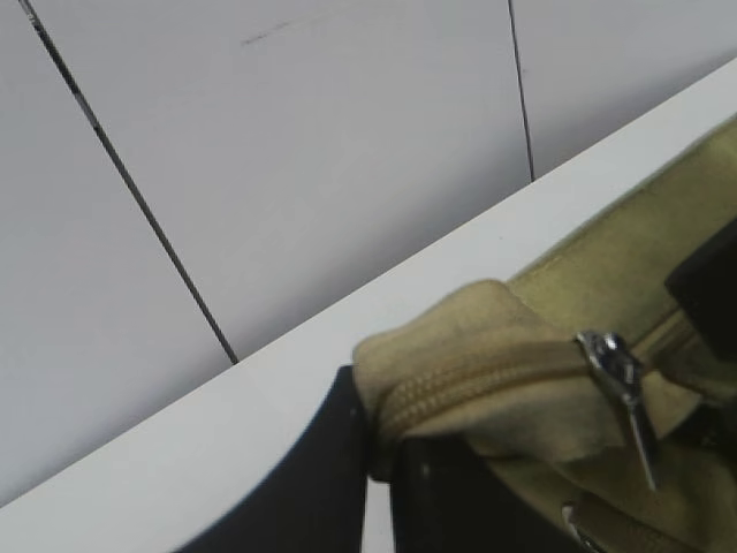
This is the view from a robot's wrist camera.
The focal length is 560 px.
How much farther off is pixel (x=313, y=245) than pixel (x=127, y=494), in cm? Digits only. 13.5
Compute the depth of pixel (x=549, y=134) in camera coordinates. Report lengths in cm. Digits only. 65.5
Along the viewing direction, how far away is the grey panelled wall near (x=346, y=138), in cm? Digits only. 51.5
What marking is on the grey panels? a small dark scuff
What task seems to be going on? gripping a zippered fabric item
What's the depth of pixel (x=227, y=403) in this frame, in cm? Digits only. 46.1
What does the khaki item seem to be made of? fabric
